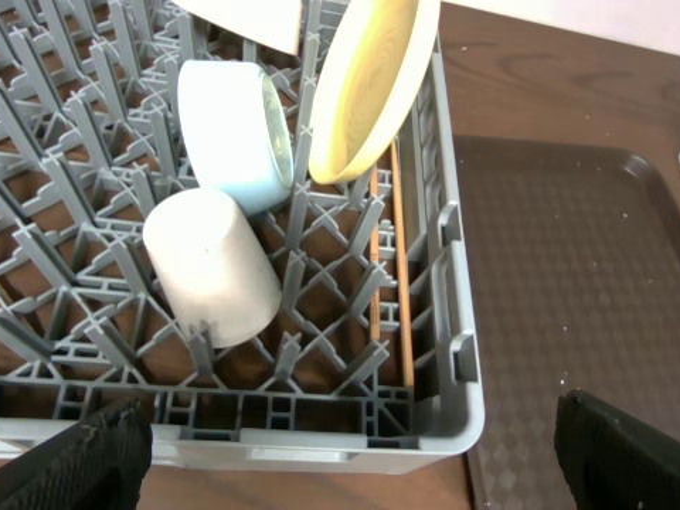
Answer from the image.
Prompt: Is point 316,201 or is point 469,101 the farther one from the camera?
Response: Point 469,101 is deeper.

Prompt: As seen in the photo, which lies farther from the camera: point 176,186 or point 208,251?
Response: Farther: point 176,186

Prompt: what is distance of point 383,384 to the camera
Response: It's 13.8 inches away.

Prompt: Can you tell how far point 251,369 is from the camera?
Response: Maybe 13.5 inches.

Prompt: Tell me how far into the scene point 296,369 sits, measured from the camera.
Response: It's 13.7 inches away.

